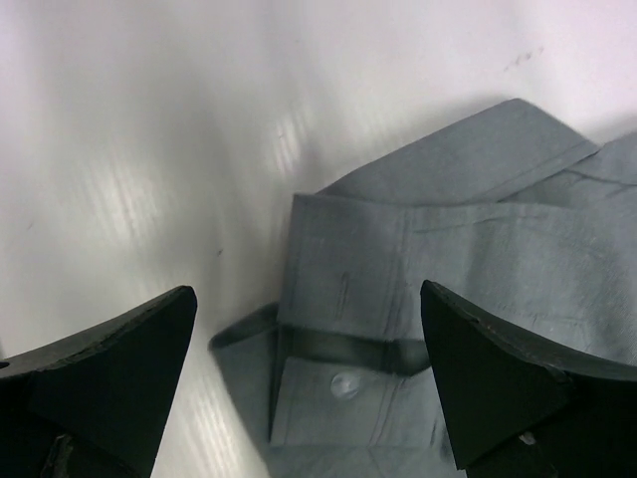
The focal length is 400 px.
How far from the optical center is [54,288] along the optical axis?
18.0 centimetres

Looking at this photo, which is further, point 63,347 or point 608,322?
point 608,322

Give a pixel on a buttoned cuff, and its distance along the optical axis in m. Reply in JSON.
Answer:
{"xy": [337, 338], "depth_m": 0.183}

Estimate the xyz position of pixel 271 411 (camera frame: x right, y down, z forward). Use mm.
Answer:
(-23, 79, 182)

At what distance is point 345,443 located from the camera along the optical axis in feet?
0.61

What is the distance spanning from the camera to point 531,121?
0.19 metres

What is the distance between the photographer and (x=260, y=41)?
0.19 metres

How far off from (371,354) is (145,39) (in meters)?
0.18

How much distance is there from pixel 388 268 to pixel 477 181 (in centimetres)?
5.9

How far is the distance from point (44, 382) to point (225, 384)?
120 millimetres

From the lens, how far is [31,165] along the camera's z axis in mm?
178

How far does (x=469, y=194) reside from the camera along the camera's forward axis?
18.7 cm

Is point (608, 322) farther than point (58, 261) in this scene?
Yes

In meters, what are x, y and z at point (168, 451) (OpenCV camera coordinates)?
(-0.073, 0.100, 0.186)

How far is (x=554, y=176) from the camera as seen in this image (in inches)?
7.68

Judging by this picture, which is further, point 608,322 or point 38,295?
point 608,322

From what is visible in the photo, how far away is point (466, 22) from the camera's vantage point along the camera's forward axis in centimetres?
20.3

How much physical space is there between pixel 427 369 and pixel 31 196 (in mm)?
202
